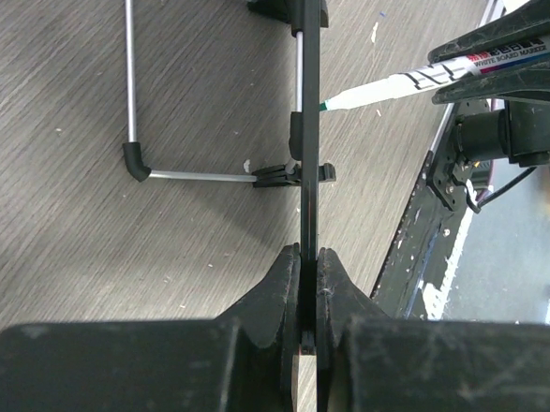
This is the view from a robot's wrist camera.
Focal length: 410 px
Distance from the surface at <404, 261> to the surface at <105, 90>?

341 millimeters

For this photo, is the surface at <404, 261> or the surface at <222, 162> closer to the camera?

the surface at <222, 162>

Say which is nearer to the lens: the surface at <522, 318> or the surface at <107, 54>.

the surface at <107, 54>

